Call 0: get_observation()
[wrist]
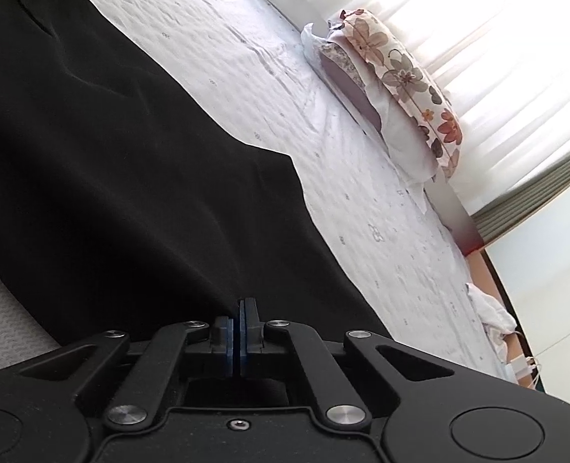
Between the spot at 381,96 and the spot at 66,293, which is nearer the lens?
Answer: The spot at 66,293.
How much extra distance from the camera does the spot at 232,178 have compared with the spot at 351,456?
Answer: ~23.3 centimetres.
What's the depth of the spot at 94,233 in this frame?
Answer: ~15.2 centimetres.
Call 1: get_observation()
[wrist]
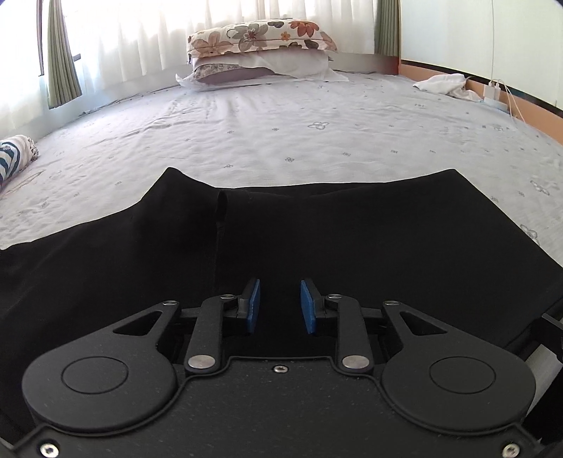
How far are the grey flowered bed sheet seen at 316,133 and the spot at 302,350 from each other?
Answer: ~39.4 centimetres.
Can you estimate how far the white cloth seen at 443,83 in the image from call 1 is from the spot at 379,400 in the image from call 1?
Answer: ~132.0 centimetres.
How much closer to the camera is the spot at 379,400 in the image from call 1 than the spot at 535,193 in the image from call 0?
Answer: 167.3 centimetres.
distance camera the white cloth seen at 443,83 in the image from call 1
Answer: ~91.6 centimetres.
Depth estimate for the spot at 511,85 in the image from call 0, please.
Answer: ~154.3 centimetres.
